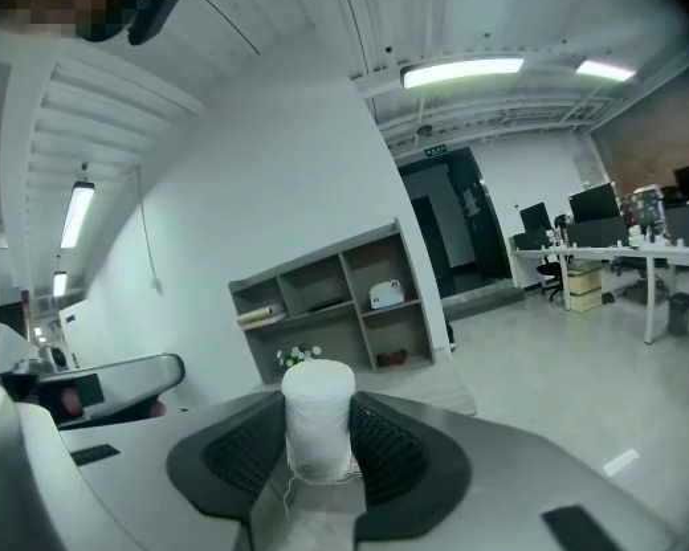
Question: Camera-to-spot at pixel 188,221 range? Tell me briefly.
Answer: The camera is 111.1 cm from the spot at pixel 188,221.

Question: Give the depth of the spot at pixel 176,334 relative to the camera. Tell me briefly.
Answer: I'd estimate 122.4 cm.

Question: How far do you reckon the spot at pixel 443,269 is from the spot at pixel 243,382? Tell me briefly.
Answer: Around 377.8 cm.

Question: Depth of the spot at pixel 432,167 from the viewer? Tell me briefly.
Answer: Roughly 354.3 cm from the viewpoint.

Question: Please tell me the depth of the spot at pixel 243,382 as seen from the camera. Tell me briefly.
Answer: Looks like 109.9 cm.

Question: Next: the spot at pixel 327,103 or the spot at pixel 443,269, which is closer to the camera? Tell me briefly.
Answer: the spot at pixel 327,103

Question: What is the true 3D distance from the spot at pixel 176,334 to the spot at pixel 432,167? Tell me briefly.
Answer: roughly 459.4 cm

